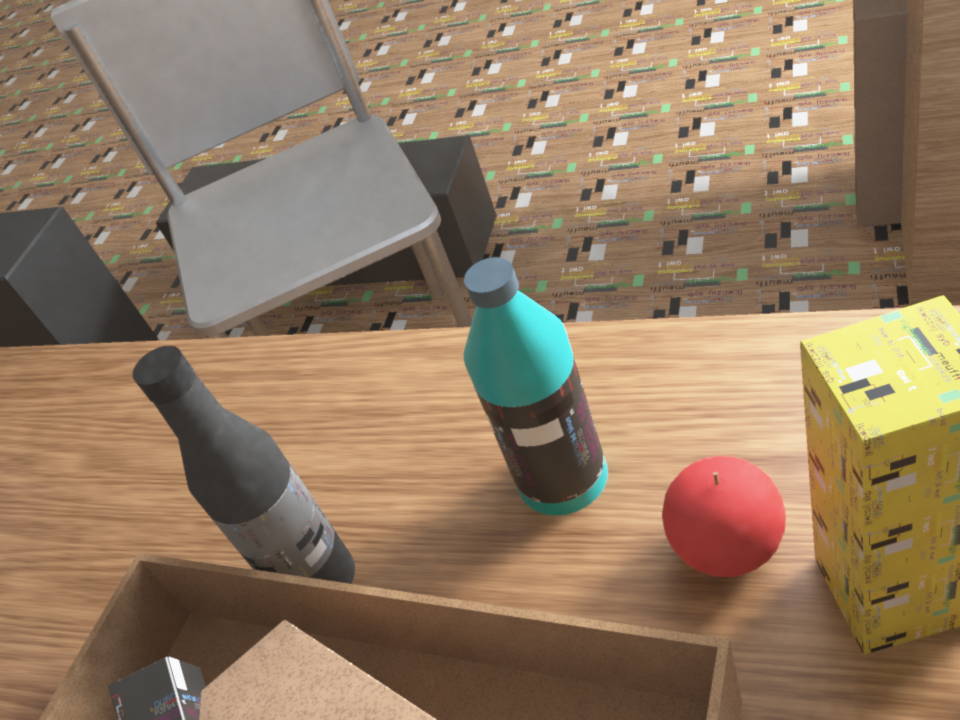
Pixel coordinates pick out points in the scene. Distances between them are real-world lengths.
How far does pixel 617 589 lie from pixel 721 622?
7.0 cm

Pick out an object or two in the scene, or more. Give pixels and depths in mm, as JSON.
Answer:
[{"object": "box", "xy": [887, 470], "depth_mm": 440}]

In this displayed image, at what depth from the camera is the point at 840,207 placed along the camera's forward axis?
1.981 meters

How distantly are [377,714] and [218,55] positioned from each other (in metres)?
1.424

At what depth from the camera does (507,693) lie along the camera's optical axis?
600 millimetres

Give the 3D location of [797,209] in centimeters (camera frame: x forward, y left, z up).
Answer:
(201.3, -65.9, 31.2)

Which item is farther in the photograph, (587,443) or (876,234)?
(876,234)

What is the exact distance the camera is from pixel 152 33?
1614 millimetres

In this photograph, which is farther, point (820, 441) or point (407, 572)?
point (407, 572)

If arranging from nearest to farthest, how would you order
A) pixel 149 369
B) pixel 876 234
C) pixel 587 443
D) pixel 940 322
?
pixel 940 322 < pixel 149 369 < pixel 587 443 < pixel 876 234

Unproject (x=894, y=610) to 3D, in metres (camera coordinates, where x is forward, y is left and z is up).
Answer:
(0.529, -0.226, -0.136)

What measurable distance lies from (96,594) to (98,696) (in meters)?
0.136

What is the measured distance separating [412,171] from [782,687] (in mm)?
1252

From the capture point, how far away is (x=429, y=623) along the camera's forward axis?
0.597 metres

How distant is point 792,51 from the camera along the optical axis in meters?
2.415

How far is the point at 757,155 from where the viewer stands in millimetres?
2172

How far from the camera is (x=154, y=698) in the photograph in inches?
21.33

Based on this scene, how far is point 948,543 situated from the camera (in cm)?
49.1
